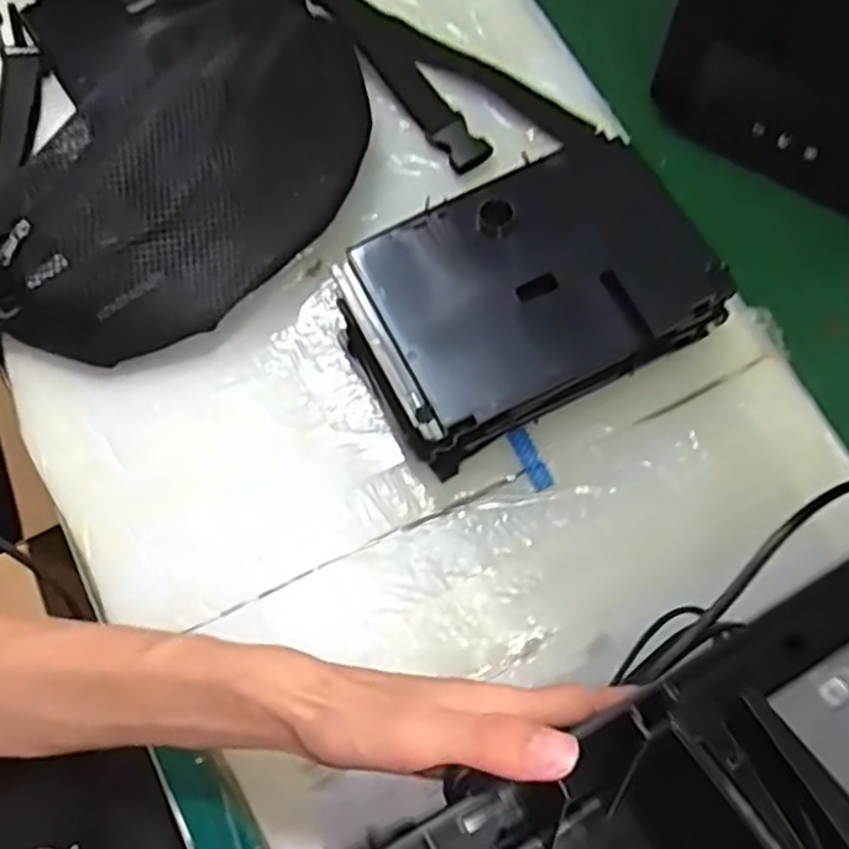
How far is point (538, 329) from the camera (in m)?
0.412
